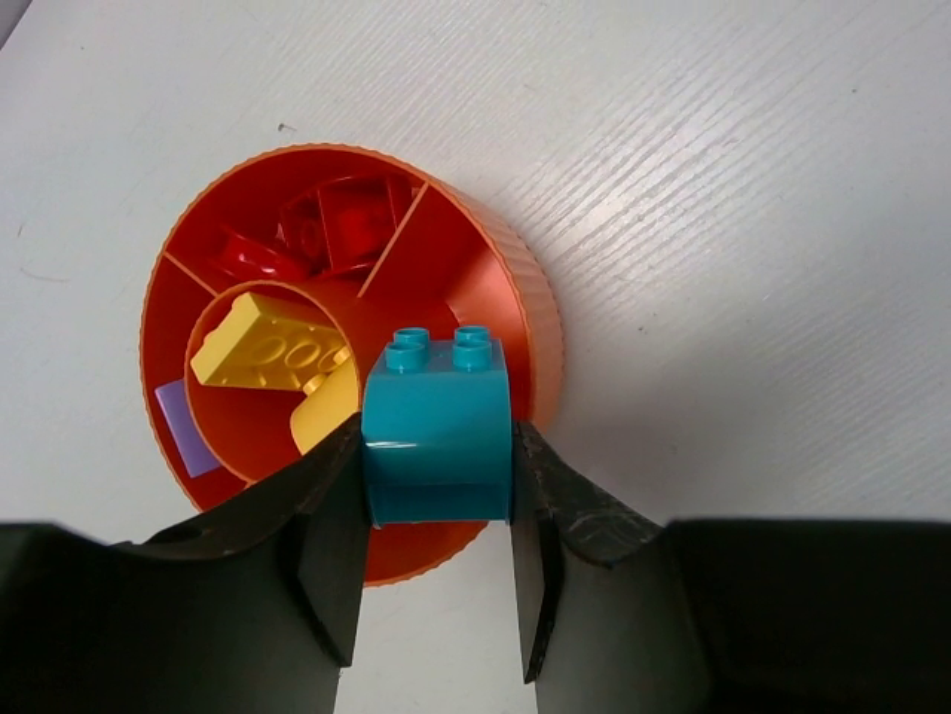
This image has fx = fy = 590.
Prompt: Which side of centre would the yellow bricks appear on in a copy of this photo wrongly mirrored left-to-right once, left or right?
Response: Right

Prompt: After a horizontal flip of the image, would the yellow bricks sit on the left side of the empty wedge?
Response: No

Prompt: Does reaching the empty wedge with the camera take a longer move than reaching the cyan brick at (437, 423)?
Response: Yes

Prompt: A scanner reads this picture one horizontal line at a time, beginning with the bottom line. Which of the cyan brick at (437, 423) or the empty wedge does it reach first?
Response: The cyan brick

